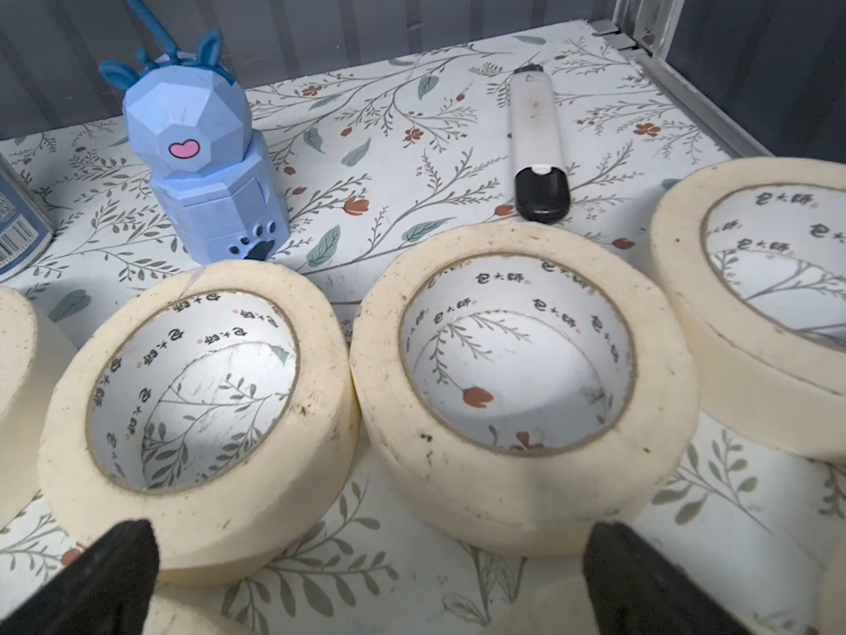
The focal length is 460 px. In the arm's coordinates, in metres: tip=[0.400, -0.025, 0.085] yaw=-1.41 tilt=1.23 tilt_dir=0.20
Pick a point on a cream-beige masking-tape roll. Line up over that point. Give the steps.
Cream-beige masking-tape roll: pixel (520, 362)
Where the gripper would land: (405, 624)
Error right in the picture ≈ 0.054 m
Error up in the picture ≈ 0.089 m
Picture right, in the arm's axes = (cos(yaw), sin(yaw)) = (cos(-1.41), sin(-1.41)) = (0.160, -0.987)
Picture up, in the arm's axes = (-sin(yaw), cos(yaw)) = (0.987, 0.160)
Move = error right * picture right + error up * picture up = 0.054 * (0.160, -0.987) + 0.089 * (0.987, 0.160) = (0.096, -0.039) m
Goal = tip + move = (0.400, -0.025) + (0.096, -0.039) = (0.496, -0.064) m
Length of the move = sqrt(0.096^2 + (-0.039)^2) = 0.104 m
Lined up to begin with (within 0.02 m)? 0.104 >= 0.02, so no
